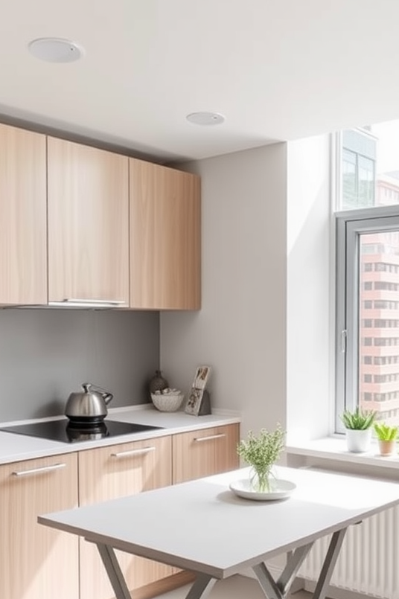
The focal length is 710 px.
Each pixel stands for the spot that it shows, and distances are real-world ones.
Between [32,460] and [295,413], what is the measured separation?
4.95 ft

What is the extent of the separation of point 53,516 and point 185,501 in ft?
1.42

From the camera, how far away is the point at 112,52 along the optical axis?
2779 millimetres

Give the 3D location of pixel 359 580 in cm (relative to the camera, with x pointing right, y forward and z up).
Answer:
(80, 342, -140)

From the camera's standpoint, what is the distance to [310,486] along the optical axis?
2.46 meters

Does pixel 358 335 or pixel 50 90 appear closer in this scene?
pixel 50 90

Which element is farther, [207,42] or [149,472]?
[149,472]

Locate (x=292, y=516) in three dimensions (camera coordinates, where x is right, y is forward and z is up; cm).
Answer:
(28, 206, -65)

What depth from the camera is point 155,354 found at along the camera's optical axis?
4.52m

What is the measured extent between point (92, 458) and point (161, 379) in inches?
47.4

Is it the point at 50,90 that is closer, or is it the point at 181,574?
the point at 50,90

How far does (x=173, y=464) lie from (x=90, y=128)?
70.4 inches

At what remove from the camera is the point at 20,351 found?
3761 millimetres

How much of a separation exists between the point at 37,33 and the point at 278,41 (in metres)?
0.84

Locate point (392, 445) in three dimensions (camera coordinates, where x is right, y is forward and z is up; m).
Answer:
(0.97, 3.51, -0.73)

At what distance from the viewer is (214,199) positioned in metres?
4.28

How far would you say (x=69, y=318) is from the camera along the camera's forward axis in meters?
4.02

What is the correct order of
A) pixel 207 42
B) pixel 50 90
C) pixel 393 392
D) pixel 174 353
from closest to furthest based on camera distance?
pixel 207 42 → pixel 50 90 → pixel 393 392 → pixel 174 353

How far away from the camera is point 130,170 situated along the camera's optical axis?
3.90 meters

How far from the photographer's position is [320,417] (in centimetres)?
403

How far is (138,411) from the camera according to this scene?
428 cm

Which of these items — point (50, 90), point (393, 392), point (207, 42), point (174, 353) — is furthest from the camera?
point (174, 353)

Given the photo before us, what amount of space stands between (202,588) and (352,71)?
2.07 m
